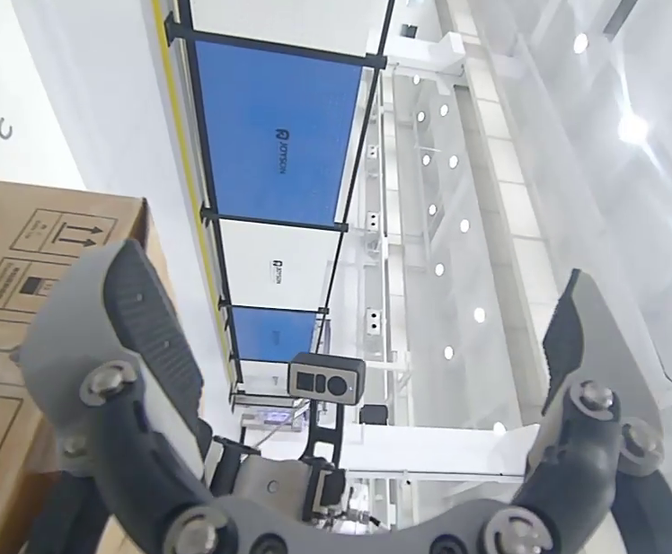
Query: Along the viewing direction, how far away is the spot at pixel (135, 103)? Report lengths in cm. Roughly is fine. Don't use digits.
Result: Two hundred six centimetres.
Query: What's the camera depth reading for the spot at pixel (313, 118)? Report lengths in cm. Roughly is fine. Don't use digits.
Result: Two hundred seventy-six centimetres.
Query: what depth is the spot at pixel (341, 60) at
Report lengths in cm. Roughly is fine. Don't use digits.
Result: Two hundred forty-three centimetres.
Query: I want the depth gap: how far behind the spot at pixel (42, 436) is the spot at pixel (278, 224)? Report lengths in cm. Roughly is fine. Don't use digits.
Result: Three hundred forty-four centimetres.
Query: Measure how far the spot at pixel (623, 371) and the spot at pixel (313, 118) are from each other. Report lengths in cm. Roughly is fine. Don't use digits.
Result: Two hundred eighty-eight centimetres.
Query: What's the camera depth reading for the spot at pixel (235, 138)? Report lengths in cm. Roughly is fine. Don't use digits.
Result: Two hundred ninety-three centimetres.
